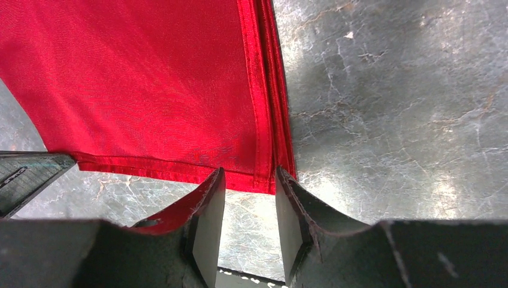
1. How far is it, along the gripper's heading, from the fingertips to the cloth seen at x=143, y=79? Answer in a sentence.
In the gripper's forward direction, the gap from the tips to the cloth measures 5.6 centimeters.
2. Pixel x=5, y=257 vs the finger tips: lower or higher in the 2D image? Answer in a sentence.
In the 2D image, pixel x=5, y=257 appears lower than the finger tips.
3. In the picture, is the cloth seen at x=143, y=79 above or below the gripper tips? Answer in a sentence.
The cloth seen at x=143, y=79 appears above the gripper tips in the picture.
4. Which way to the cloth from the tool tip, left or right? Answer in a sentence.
With the gripper as reference, the cloth sits to the left.
